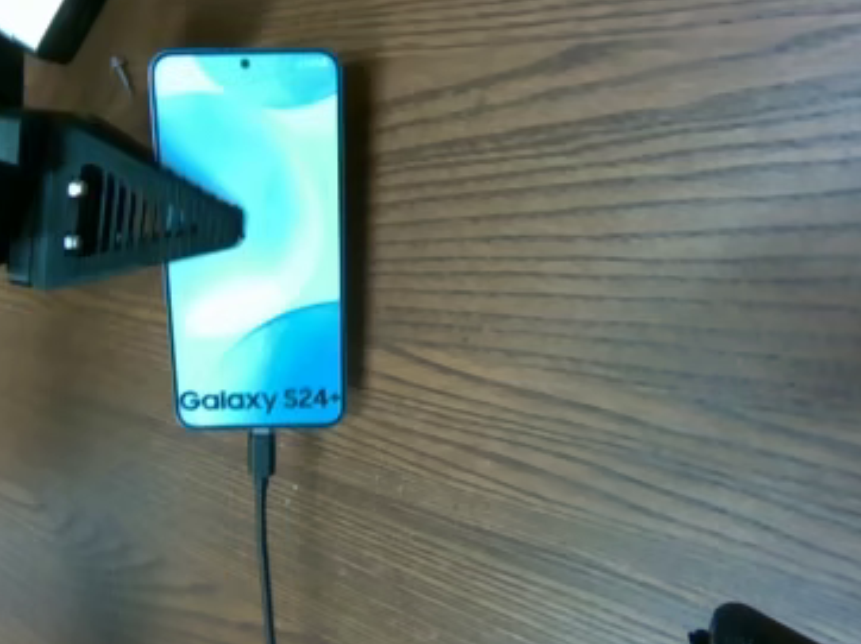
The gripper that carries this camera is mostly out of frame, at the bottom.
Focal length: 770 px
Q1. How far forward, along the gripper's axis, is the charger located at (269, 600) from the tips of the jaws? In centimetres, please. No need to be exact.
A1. 25 centimeters

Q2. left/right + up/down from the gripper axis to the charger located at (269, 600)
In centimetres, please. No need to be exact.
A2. left by 3 centimeters, then down by 22 centimeters

